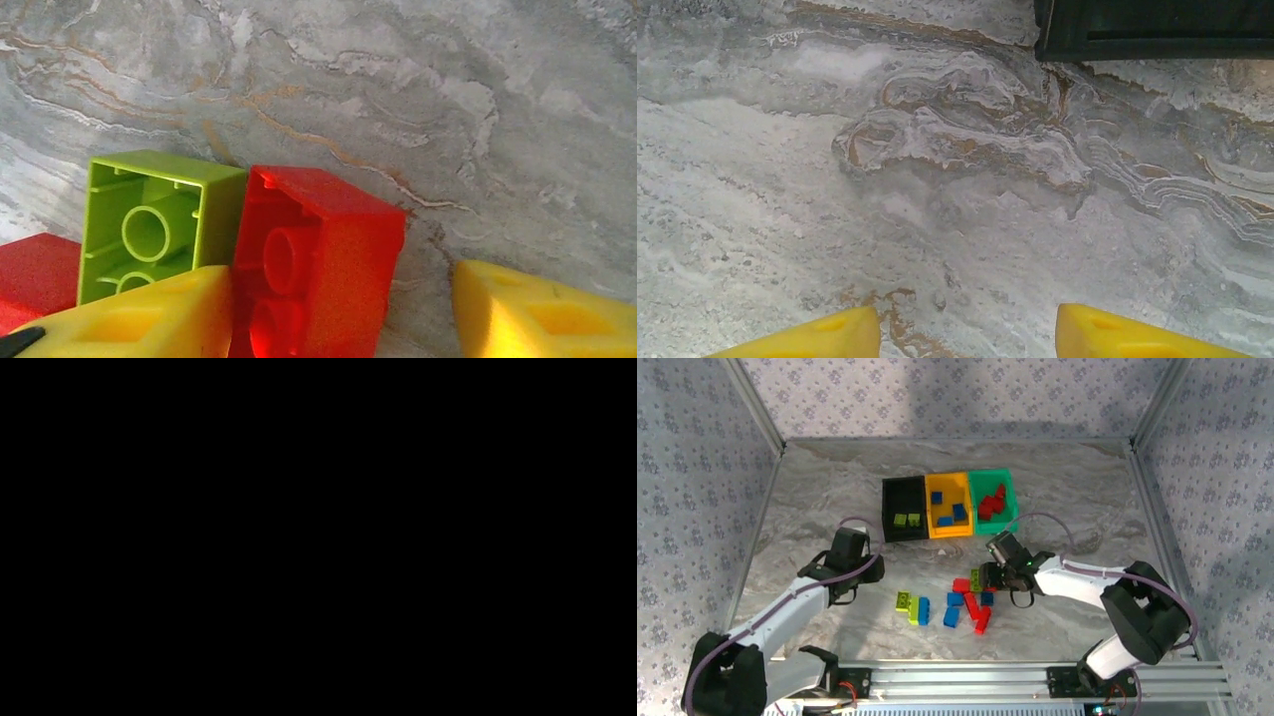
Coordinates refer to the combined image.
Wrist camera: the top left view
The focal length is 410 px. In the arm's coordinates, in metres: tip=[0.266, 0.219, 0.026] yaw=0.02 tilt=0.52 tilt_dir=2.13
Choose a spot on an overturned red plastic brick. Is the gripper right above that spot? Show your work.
Overturned red plastic brick: pixel (317, 259)
Spot straight below the gripper: (343, 283)
Offset right in the image ≈ 0.000 m
Offset up in the image ≈ 0.011 m
Image right, in the arm's axes = (cos(yaw), sin(yaw)) = (cos(0.02), sin(0.02)) = (1.000, 0.020)
Image up, in the arm's axes = (-sin(yaw), cos(yaw)) = (-0.020, 1.000)
Move = offset right × image right + offset up × image up = 0.000 × (1.000, 0.020) + 0.011 × (-0.020, 1.000) = (0.000, 0.011) m
Target = tip + move = (0.266, 0.219) + (0.000, 0.011) = (0.266, 0.230) m
Length of the move = √(0.000² + 0.011²) = 0.011 m
Lined up (within 0.02 m)? 0.011 < 0.02, so yes
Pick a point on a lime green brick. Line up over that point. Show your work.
Lime green brick: pixel (153, 222)
Spot straight below the gripper: (343, 283)
Offset right in the image ≈ -0.045 m
Offset up in the image ≈ 0.013 m
Image right, in the arm's axes = (cos(yaw), sin(yaw)) = (cos(0.02), sin(0.02)) = (1.000, 0.020)
Image up, in the arm's axes = (-sin(yaw), cos(yaw)) = (-0.020, 1.000)
Move = offset right × image right + offset up × image up = -0.045 × (1.000, 0.020) + 0.013 × (-0.020, 1.000) = (-0.045, 0.012) m
Target = tip + move = (0.266, 0.219) + (-0.045, 0.012) = (0.221, 0.231) m
Length of the move = √((-0.045)² + 0.012²) = 0.047 m
Lined up before moving (within 0.02 m)? 0.047 ≥ 0.02, so no
